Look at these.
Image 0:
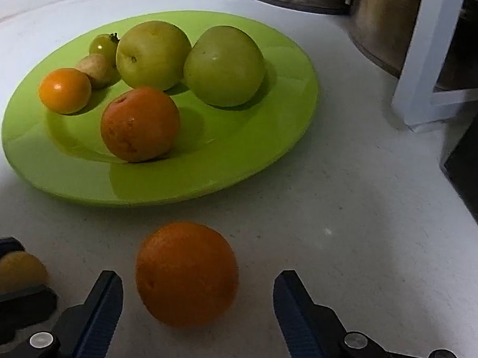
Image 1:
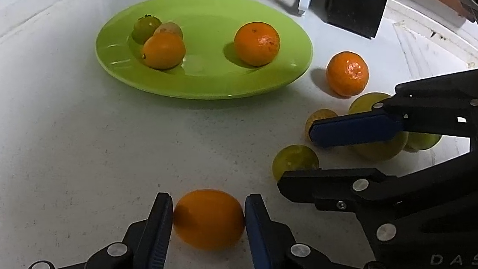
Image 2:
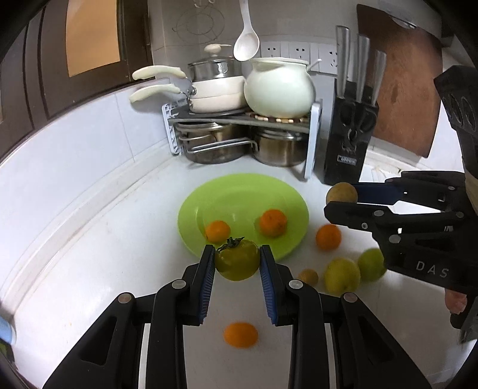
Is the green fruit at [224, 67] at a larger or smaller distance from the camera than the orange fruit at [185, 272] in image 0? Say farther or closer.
farther
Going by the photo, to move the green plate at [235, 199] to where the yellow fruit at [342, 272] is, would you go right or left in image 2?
right
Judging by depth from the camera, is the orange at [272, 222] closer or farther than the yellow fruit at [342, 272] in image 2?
farther
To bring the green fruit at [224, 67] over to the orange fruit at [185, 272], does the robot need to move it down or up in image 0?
down
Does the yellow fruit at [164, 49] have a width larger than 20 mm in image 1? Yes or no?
Yes
